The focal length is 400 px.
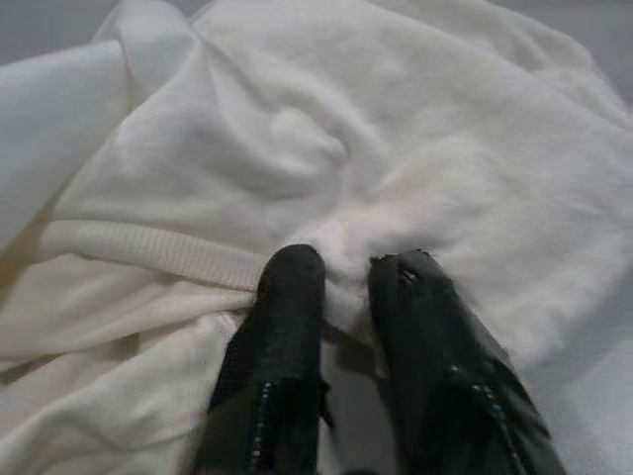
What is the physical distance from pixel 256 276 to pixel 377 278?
0.028 metres

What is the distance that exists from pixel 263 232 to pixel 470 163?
0.178 ft

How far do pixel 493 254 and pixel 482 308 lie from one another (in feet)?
0.042

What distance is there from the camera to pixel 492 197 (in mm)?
95

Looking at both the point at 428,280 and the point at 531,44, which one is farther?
the point at 531,44

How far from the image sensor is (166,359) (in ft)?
0.273

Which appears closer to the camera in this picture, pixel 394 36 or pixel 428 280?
pixel 428 280

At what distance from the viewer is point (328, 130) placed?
0.362 ft

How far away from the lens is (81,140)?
8.7 centimetres

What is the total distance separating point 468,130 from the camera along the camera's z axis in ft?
0.334

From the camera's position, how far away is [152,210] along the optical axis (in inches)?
3.53

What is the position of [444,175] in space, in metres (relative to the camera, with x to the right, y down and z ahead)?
(0.031, -0.016, 0.101)

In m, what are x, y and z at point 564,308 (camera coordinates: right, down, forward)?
(0.053, 0.015, 0.087)

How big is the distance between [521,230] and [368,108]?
0.164 ft

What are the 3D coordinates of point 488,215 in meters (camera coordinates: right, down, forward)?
(0.040, -0.006, 0.095)

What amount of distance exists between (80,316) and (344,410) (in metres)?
0.063

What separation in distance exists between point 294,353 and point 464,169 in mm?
64

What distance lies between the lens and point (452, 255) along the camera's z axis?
9.5cm

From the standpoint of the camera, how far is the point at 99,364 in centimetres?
9.0

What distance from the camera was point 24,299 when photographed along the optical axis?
0.289 feet
